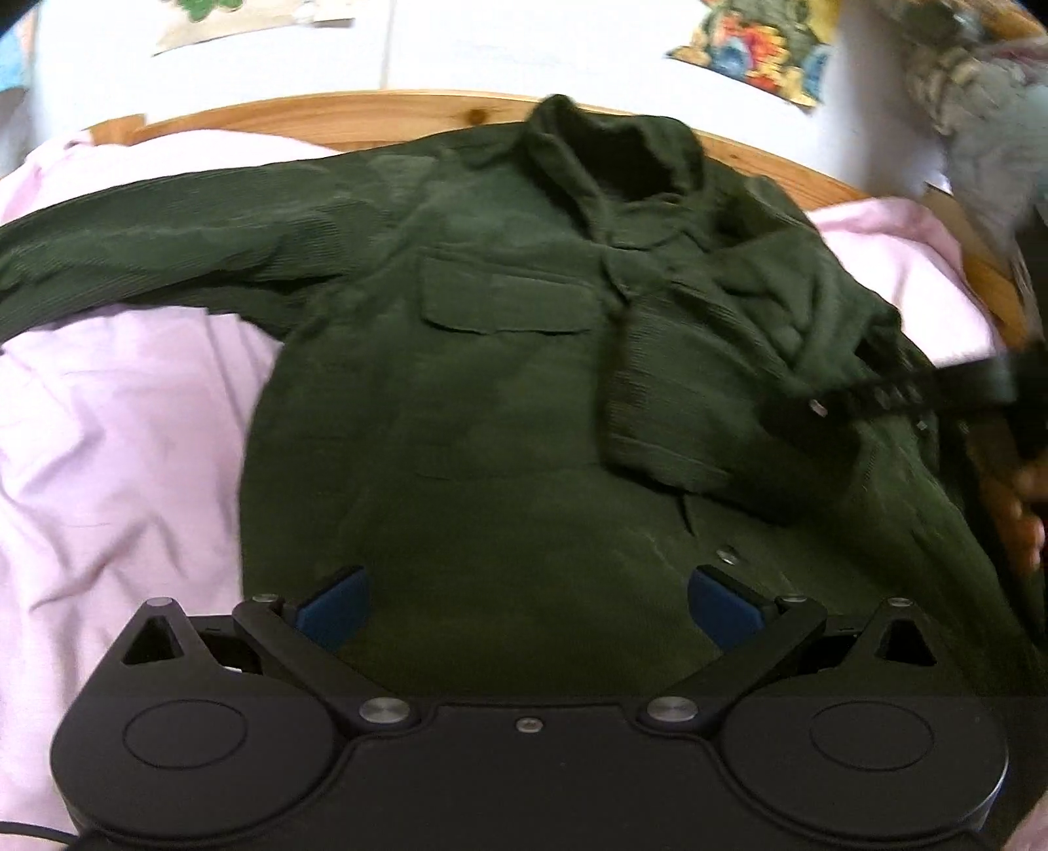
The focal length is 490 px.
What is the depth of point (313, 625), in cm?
9.8
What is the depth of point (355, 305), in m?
0.28
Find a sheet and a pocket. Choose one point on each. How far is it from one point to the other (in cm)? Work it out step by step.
Sheet: at (125, 415), depth ≈ 18.3 cm
Pocket: at (504, 391), depth ≈ 30.4 cm
Difference across the image ≈ 18.7 cm
Depth difference = 30.4 − 18.3 = 12.1 cm
Total distance = √(difference across the image² + depth difference²) = √(18.7² + 12.1²) = 22.3 cm
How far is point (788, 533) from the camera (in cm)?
26.8
